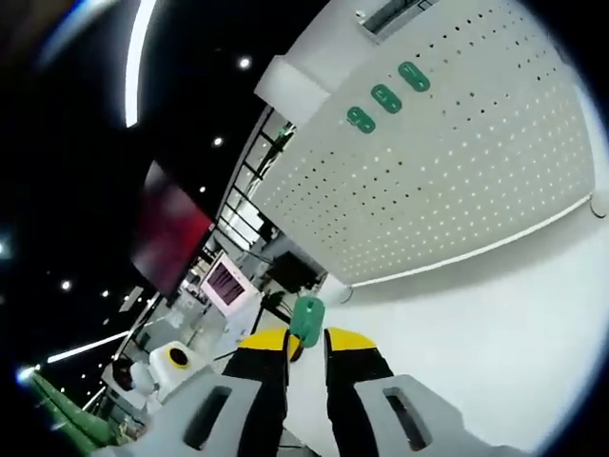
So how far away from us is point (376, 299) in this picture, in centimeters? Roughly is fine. 45 centimetres
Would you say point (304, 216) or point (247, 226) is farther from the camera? Point (247, 226)
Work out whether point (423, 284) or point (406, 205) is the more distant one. Point (423, 284)
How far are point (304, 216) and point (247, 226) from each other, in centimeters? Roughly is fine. 555 centimetres
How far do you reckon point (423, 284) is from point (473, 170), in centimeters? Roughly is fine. 25 centimetres
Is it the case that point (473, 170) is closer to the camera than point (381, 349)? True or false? True
